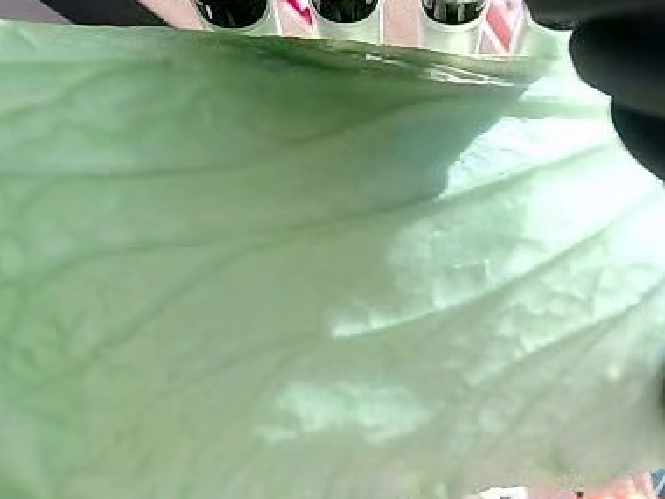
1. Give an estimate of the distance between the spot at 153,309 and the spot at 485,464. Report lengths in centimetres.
about 7 centimetres
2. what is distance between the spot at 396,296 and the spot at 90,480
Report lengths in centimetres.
about 6 centimetres
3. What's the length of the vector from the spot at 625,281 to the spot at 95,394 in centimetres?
about 10 centimetres
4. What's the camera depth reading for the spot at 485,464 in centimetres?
about 10 centimetres
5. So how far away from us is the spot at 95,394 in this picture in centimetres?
about 10 centimetres
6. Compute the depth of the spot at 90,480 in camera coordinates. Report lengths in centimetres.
about 9 centimetres
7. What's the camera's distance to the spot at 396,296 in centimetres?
about 10 centimetres
